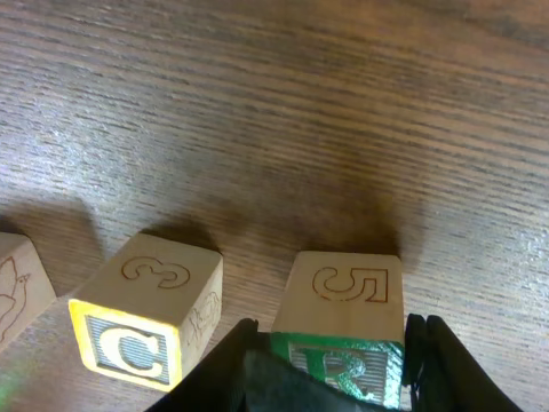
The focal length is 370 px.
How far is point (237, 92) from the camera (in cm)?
9.0
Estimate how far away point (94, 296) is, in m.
0.094
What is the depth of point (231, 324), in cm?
13.2
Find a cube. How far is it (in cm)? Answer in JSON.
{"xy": [144, 308], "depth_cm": 9.4}
